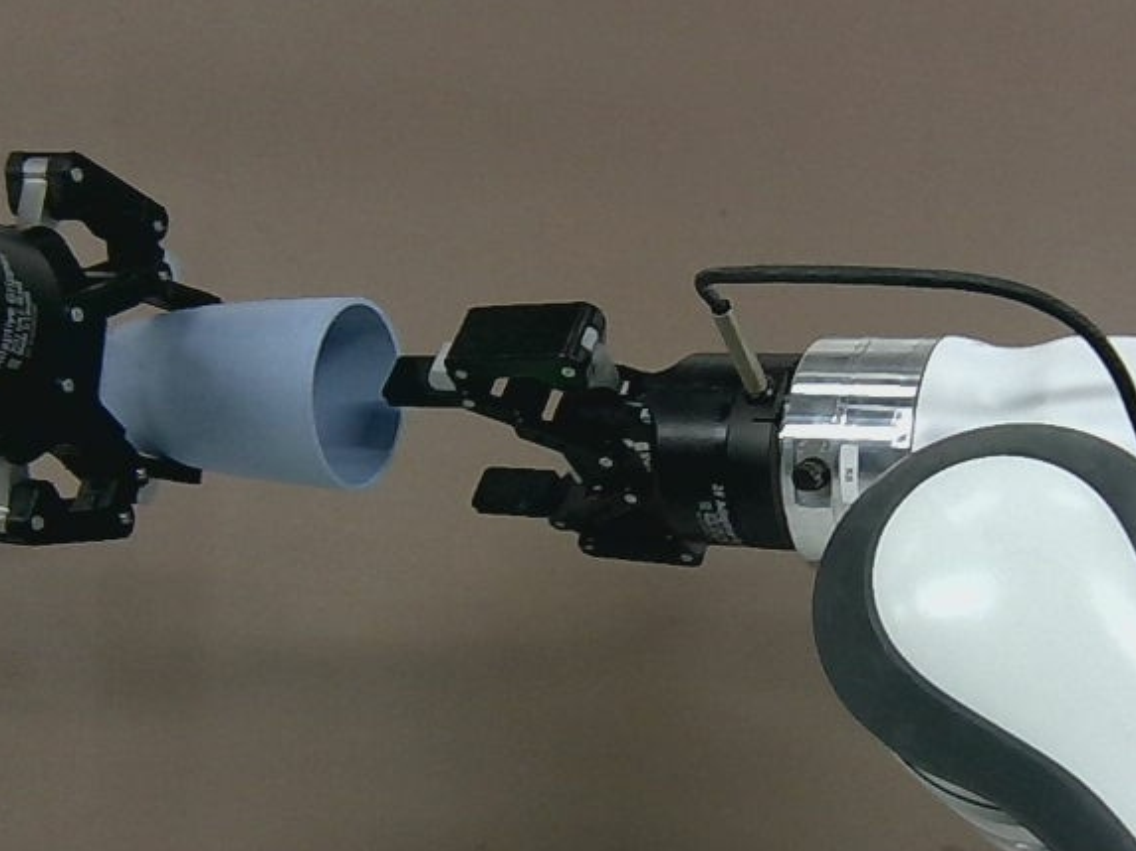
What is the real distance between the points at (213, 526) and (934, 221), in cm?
50.0
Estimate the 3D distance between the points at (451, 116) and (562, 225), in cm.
10.2
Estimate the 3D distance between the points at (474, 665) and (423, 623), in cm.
4.2
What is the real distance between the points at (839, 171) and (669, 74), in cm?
12.9
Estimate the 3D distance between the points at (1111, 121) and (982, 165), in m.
0.089
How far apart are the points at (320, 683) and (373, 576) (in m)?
0.074
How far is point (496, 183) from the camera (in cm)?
87.5
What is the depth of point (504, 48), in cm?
88.3
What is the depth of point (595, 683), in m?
0.844
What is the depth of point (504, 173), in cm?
87.6
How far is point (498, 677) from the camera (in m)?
0.844
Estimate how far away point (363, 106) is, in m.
0.879
